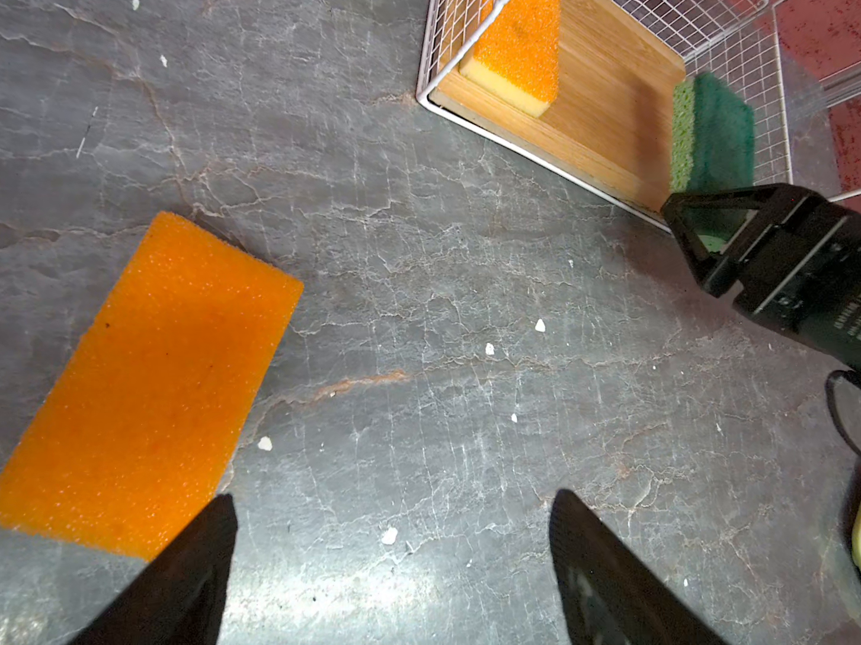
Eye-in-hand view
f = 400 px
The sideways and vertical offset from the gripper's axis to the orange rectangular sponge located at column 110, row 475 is 0.101m to the left and 0.035m down.
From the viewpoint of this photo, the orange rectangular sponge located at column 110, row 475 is 0.146m away.
